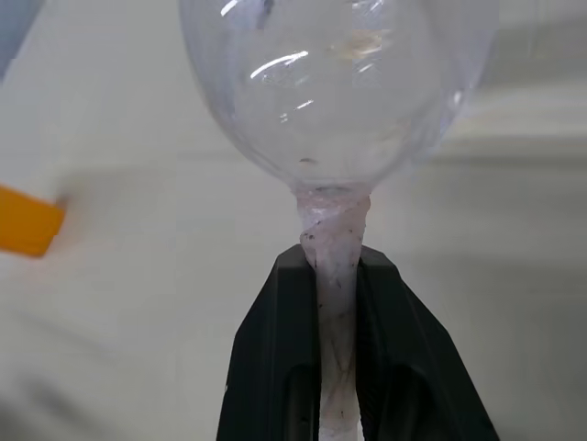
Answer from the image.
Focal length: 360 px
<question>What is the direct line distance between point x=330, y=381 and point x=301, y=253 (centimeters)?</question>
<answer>roughly 2.8 centimeters</answer>
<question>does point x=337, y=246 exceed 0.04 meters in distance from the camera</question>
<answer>Yes</answer>
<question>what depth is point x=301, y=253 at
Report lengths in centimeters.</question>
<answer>Depth: 8.1 centimeters.</answer>
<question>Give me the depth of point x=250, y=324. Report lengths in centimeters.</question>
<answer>Point x=250, y=324 sits about 6.6 centimeters away.</answer>
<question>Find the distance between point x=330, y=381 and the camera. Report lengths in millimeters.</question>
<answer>77 millimeters.</answer>
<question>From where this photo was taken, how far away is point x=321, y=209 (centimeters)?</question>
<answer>Approximately 7.6 centimeters.</answer>
